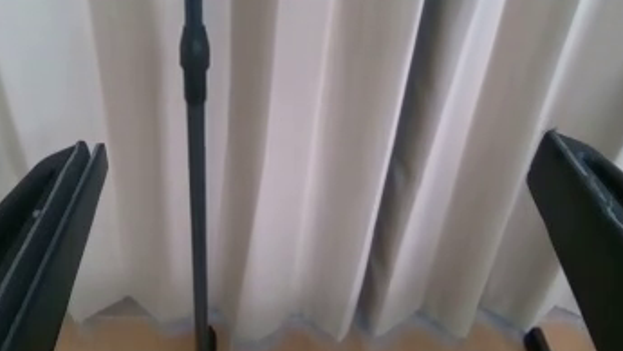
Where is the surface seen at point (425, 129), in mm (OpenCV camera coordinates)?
(180, -75, 966)

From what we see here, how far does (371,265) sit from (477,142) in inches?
12.97

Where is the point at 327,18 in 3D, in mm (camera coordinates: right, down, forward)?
(22, -233, 887)

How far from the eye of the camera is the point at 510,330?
1.414 metres

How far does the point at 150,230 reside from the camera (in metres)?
1.130

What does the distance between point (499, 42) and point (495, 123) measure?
14.3 cm

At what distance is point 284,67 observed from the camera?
88.5cm

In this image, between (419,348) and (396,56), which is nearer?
(396,56)

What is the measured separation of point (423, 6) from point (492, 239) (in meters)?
0.503

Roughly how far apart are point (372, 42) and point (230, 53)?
21.4 cm

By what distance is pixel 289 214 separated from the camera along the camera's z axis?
1.117 meters

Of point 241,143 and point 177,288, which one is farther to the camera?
point 177,288

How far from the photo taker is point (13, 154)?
3.215 ft

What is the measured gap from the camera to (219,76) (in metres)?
0.919

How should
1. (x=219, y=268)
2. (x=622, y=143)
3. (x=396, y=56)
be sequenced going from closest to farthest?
(x=396, y=56) → (x=622, y=143) → (x=219, y=268)

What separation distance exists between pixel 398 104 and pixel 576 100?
0.340m

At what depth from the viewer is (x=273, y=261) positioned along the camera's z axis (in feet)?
3.823

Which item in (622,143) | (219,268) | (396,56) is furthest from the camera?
(219,268)

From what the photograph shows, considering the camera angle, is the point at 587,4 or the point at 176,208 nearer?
the point at 587,4

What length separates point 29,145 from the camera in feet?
3.108

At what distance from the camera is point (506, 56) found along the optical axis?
95.6cm

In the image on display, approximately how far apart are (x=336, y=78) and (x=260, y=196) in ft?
0.783

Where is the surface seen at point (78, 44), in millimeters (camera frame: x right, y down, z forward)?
(-352, -199, 873)
